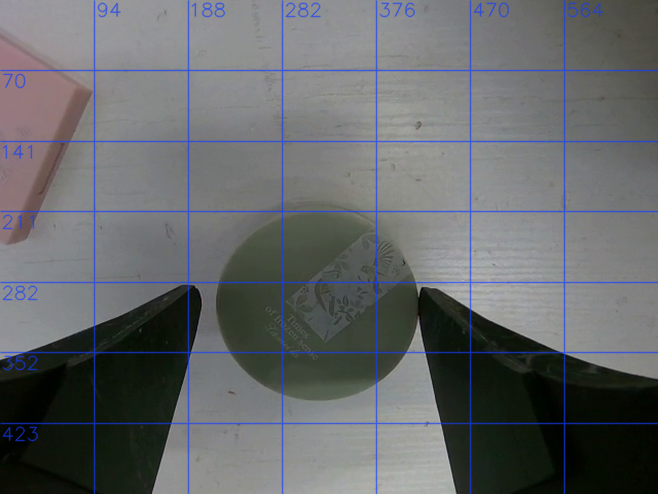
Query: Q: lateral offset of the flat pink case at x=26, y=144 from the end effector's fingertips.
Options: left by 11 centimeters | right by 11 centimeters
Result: left by 11 centimeters
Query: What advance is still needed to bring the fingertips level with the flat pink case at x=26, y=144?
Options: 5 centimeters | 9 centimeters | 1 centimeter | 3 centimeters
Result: 5 centimeters
